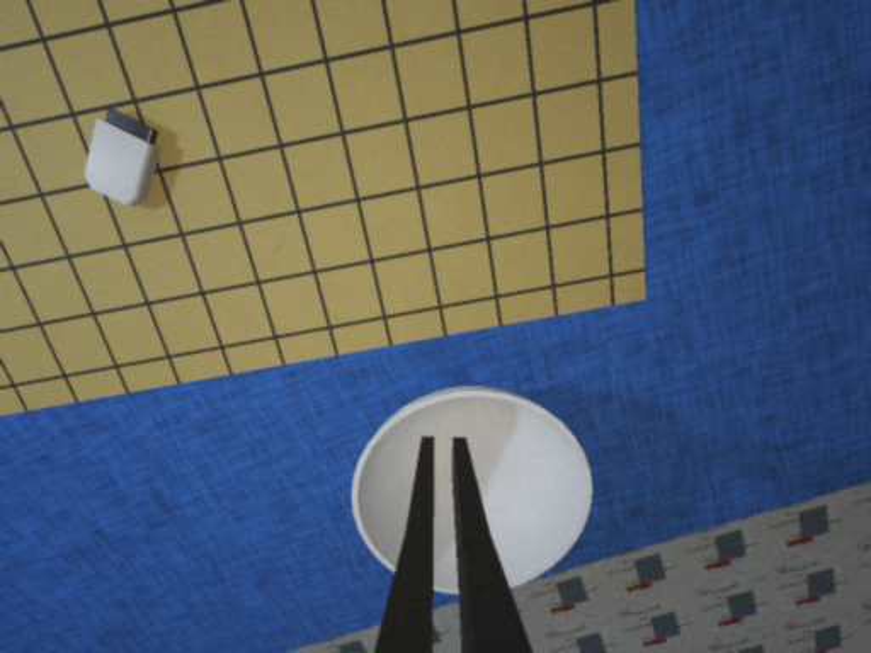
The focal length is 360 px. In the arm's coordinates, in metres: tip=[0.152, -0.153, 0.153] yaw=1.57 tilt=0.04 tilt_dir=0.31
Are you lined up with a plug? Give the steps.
Plug: pixel (123, 158)
Spot straight below the gripper: (440, 395)
Error right in the picture ~ -0.171 m
Error up in the picture ~ 0.127 m
Picture right, in the arm's axes = (cos(yaw), sin(yaw)) = (cos(1.57), sin(1.57)) = (0.001, 1.000)
Picture up, in the arm's axes = (-sin(yaw), cos(yaw)) = (-1.000, 0.001)
Move = error right * picture right + error up * picture up = -0.171 * (0.001, 1.000) + 0.127 * (-1.000, 0.001) = (-0.127, -0.171) m
Goal = tip + move = (0.152, -0.153) + (-0.127, -0.171) = (0.025, -0.324) m
Distance to move = sqrt((-0.127)**2 + (-0.171)**2) = 0.213 m
Lined up (within 0.02 m)? 0.213 >= 0.02, so no
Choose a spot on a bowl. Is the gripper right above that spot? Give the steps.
Bowl: pixel (509, 470)
Spot straight below the gripper: (440, 395)
Error right in the picture ~ 0.049 m
Error up in the picture ~ -0.068 m
Picture right, in the arm's axes = (cos(yaw), sin(yaw)) = (cos(1.57), sin(1.57)) = (0.001, 1.000)
Picture up, in the arm's axes = (-sin(yaw), cos(yaw)) = (-1.000, 0.001)
Move = error right * picture right + error up * picture up = 0.049 * (0.001, 1.000) + (-0.068) * (-1.000, 0.001) = (0.068, 0.049) m
Goal = tip + move = (0.152, -0.153) + (0.068, 0.049) = (0.220, -0.104) m
Distance to move = sqrt(0.068**2 + 0.049**2) = 0.084 m
Lined up (within 0.02 m)? 0.084 >= 0.02, so no
